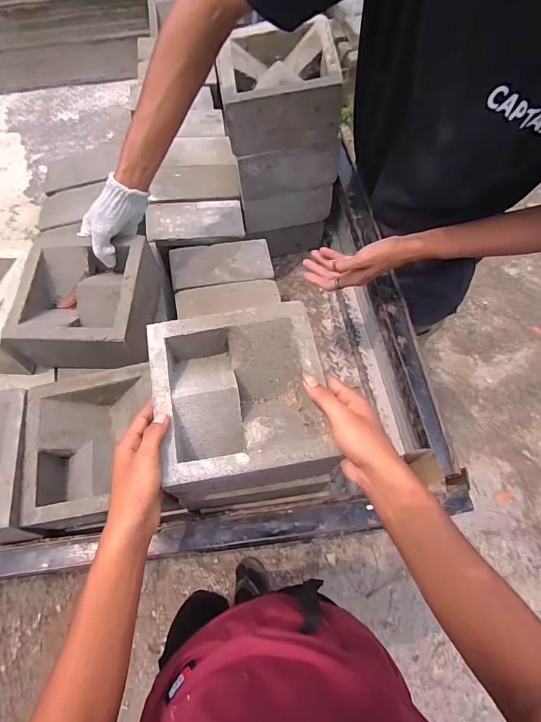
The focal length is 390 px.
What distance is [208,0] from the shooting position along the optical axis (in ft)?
1.764

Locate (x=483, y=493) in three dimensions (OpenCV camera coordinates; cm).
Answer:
(79.9, 51.4, 150.0)

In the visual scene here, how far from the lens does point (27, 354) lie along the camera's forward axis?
0.605 m

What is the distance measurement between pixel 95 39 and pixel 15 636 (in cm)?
192.0

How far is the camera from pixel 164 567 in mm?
1291

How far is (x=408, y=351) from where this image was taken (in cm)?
68.5

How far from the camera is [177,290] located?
2.451ft

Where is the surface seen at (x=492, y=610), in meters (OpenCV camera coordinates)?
(0.207, 0.236, 0.360)

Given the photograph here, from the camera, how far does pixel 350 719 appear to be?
26.2 centimetres

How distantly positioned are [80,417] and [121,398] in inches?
2.62

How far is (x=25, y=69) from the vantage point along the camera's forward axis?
4.091 ft

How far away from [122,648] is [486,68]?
2.374ft

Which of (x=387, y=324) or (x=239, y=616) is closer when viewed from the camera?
(x=239, y=616)

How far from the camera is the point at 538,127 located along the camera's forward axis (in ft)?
1.607

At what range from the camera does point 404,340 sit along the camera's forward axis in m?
0.693

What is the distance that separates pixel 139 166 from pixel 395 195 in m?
0.420

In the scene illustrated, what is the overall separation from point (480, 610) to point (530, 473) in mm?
1425

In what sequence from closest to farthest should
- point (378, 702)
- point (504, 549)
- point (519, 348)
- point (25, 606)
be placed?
point (378, 702)
point (25, 606)
point (504, 549)
point (519, 348)

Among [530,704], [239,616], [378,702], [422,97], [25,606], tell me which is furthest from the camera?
[25,606]

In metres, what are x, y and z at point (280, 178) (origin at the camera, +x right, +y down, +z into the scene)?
(0.013, -0.364, 0.832)

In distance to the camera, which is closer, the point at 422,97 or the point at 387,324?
the point at 422,97

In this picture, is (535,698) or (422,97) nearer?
(535,698)

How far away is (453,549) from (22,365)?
675 mm
